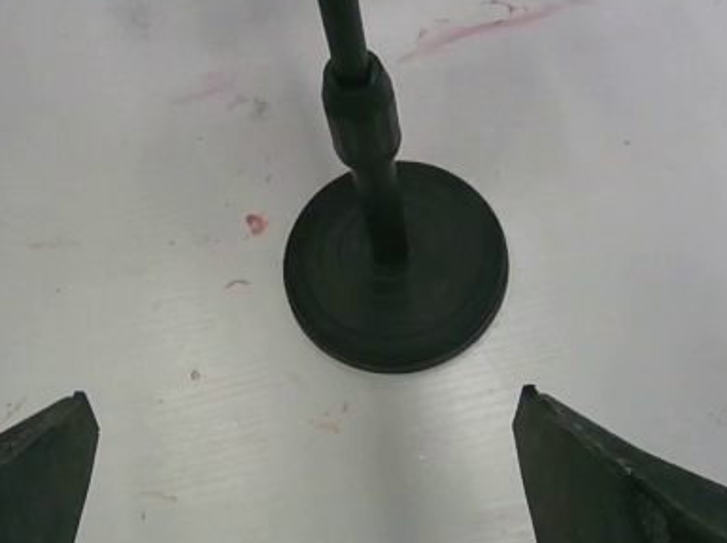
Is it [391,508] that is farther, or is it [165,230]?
[165,230]

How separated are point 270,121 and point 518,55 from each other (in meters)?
0.141

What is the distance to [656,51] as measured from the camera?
0.407 metres

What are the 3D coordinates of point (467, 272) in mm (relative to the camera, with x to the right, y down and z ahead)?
(49, 1, 356)

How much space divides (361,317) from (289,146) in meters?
0.114

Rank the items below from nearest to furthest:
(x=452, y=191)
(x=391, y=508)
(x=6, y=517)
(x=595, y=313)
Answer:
(x=6, y=517) < (x=391, y=508) < (x=595, y=313) < (x=452, y=191)

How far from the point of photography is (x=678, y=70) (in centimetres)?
40.0

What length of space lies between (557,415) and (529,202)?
264 mm

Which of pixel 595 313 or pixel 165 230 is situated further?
pixel 165 230

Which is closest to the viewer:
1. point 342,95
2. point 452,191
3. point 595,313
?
point 342,95

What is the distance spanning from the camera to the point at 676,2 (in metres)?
0.418

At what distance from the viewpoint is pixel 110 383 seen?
365mm

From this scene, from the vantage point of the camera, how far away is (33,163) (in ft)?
1.408

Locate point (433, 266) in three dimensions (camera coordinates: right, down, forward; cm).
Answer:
(3.3, -0.2, 35.9)

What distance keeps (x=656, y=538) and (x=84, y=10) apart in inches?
19.09

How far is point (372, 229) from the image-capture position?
0.331 metres

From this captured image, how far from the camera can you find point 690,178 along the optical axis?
0.374 metres

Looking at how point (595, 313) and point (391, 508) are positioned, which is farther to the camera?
point (595, 313)

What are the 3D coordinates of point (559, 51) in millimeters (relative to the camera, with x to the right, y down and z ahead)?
(106, -119, 414)

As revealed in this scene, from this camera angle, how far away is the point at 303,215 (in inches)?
14.94

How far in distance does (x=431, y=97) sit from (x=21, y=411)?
0.893 feet

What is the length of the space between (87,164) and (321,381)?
0.193m

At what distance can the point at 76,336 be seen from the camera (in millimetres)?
379
